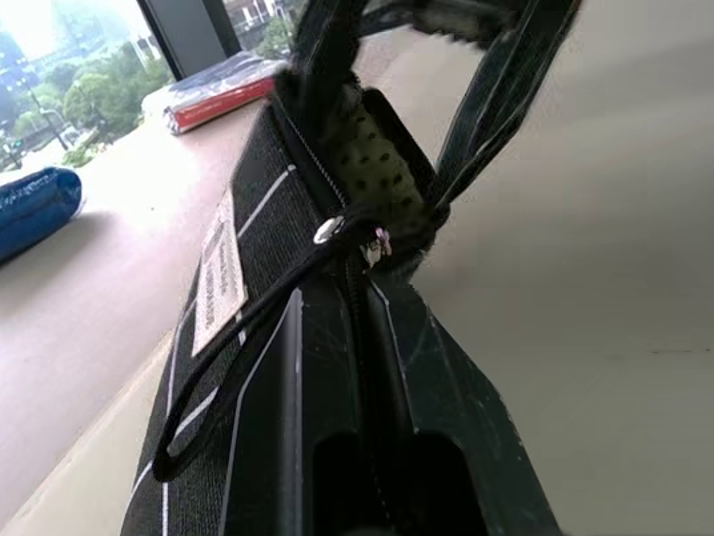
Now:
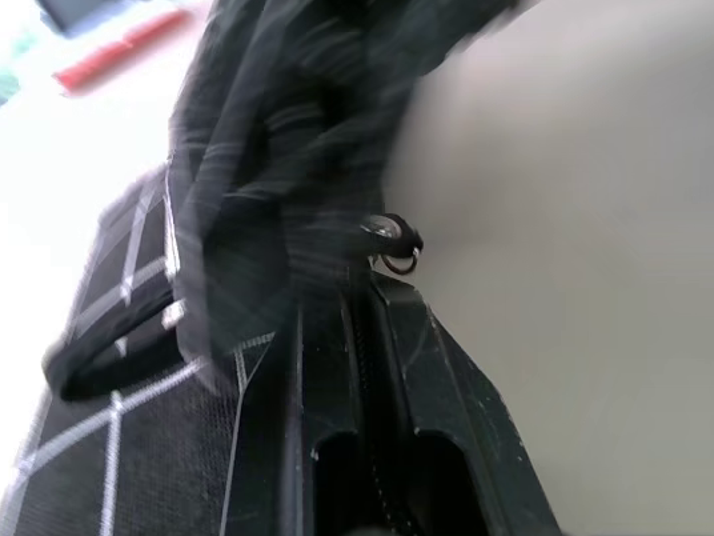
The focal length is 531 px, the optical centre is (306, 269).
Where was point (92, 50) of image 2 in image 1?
[211, 95]
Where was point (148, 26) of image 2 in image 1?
[262, 78]
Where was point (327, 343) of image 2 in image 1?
on the gripper
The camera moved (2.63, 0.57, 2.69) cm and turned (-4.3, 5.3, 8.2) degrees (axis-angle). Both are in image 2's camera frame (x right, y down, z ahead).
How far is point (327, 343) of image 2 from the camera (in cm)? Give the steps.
Same point in image 1: it moves with the camera, so can't triangulate
Depth ≈ 7.0 cm
